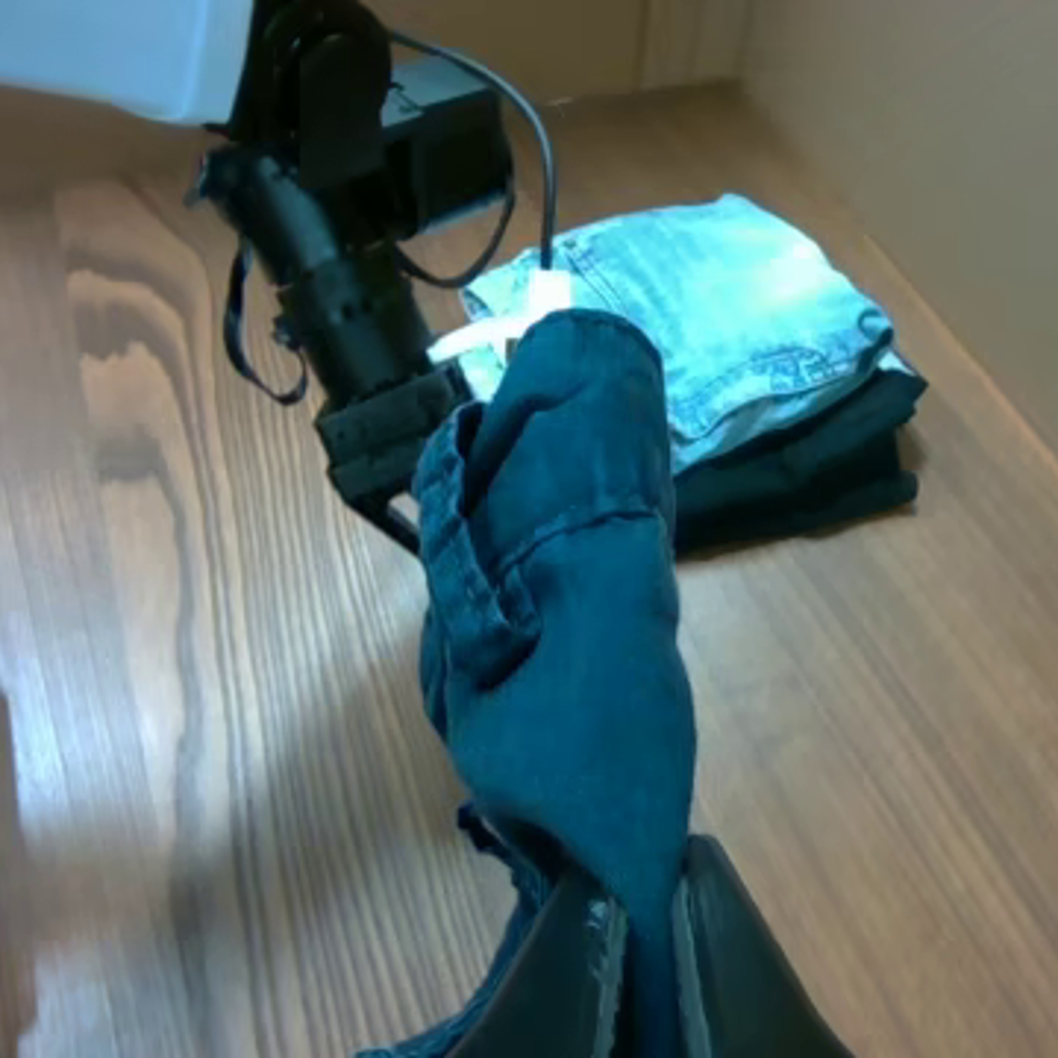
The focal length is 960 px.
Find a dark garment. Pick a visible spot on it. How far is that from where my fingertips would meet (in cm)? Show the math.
Where the fingertips would meet: pixel (664, 876), depth ≈ 9.5 cm
Dark garment: pixel (815, 474), depth ≈ 64.1 cm
Forward = object depth − fingertip depth = 64.1 − 9.5 = 54.6 cm
Right of the fingertips ≈ 10.0 cm
Down from the fingertips ≈ -6.9 cm
Distance = √(forward² + right² + down²) = √(54.6² + 10.0² + (-6.9)²) = 55.9 cm
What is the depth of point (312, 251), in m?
0.395
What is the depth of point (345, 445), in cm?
39.6
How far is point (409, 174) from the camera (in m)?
0.412
